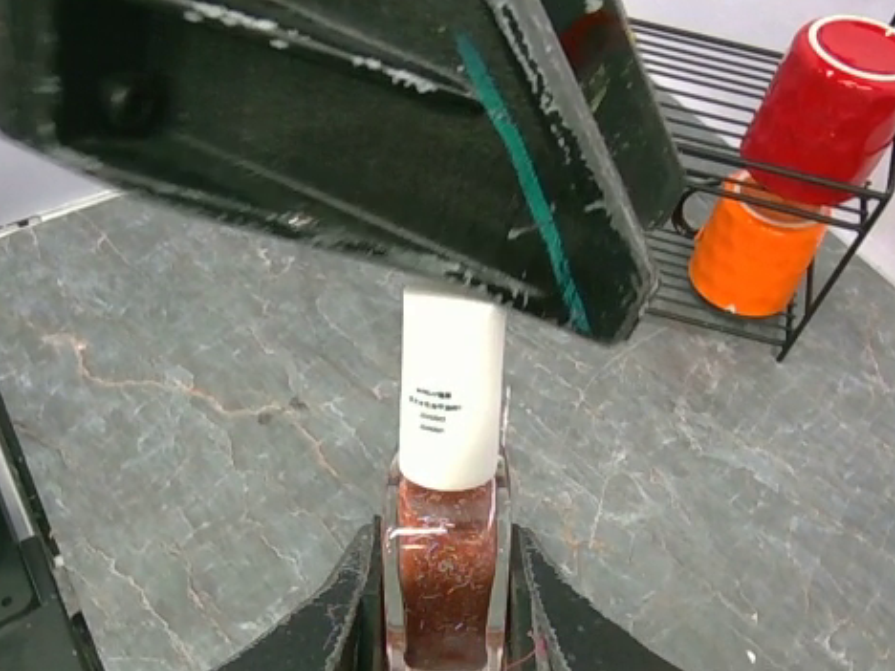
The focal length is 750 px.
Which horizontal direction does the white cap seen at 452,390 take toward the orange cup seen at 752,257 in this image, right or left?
Right
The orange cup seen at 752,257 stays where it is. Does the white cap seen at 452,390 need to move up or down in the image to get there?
Up
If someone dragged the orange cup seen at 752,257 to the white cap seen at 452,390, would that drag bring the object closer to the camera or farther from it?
Closer
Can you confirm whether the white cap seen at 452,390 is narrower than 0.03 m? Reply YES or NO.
YES
